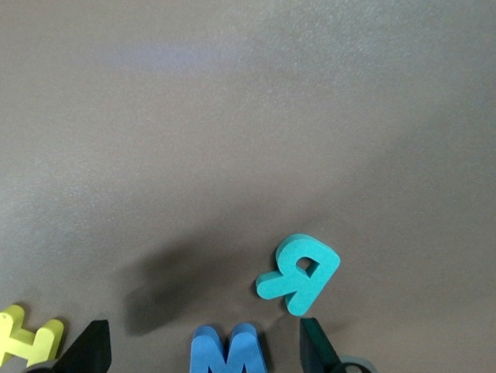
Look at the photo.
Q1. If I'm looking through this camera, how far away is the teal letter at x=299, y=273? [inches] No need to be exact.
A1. 6 inches from the camera.

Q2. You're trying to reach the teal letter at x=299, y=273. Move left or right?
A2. Should be right.

